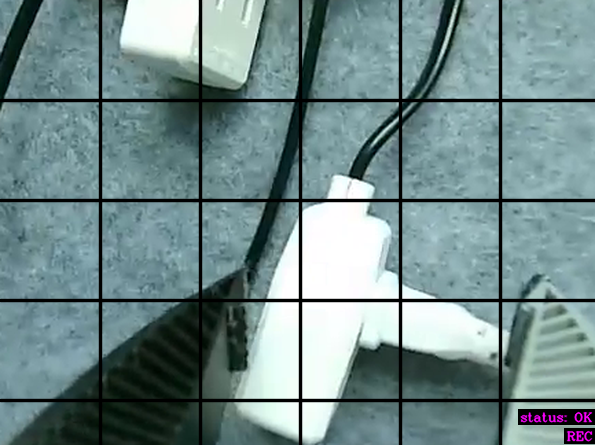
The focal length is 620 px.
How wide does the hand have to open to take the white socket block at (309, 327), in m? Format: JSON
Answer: {"answer_m": 0.021}
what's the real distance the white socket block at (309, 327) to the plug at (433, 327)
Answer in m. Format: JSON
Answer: {"answer_m": 0.026}
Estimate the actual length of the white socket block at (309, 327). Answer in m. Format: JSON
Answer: {"answer_m": 0.056}
